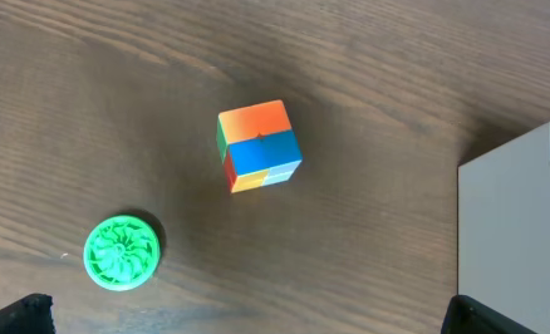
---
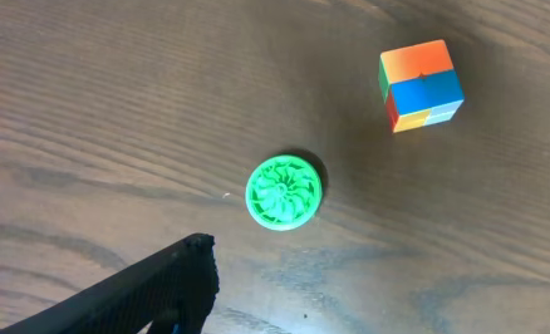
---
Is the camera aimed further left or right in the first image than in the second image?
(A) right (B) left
(A)
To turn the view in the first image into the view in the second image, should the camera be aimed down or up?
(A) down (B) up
(A)
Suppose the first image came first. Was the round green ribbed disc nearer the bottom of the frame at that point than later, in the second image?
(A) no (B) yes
(B)
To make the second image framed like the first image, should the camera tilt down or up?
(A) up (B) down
(A)
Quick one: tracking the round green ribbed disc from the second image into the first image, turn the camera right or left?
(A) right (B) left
(B)
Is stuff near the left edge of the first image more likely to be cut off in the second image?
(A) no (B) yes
(A)
